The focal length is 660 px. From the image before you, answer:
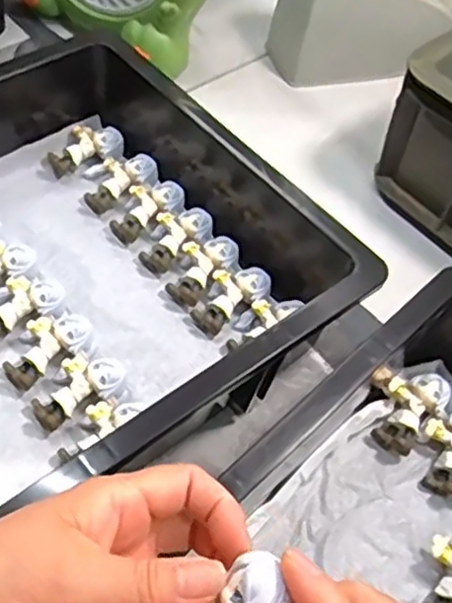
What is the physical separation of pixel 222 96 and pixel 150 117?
10.0cm

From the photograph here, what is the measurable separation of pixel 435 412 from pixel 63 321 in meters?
0.257

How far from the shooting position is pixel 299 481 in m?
0.406

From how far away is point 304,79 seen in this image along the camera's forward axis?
67.4cm

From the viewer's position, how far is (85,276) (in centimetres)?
48.9

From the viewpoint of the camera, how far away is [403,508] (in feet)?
1.400

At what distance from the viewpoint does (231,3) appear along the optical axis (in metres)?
0.743

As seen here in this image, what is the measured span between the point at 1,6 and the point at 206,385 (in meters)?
0.503

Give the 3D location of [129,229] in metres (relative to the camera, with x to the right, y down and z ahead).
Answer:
(-0.075, -0.055, 0.514)

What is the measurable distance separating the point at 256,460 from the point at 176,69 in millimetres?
442

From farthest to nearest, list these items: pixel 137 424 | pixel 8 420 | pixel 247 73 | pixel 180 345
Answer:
pixel 247 73 → pixel 180 345 → pixel 8 420 → pixel 137 424

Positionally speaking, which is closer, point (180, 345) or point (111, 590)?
point (111, 590)

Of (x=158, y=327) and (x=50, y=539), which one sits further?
(x=158, y=327)

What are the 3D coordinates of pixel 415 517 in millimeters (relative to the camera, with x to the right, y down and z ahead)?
(120, 137, 425)

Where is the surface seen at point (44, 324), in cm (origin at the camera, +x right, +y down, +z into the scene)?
(-12.4, 1.6, 44.6)

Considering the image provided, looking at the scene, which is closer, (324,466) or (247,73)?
(324,466)

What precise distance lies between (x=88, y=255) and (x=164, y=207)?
2.80 inches

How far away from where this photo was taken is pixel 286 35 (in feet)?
2.175

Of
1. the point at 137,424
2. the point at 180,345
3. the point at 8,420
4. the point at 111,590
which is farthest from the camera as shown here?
the point at 180,345

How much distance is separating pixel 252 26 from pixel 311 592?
2.165 ft

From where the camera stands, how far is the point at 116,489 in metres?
0.246

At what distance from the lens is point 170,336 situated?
475 millimetres

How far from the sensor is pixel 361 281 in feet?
1.370
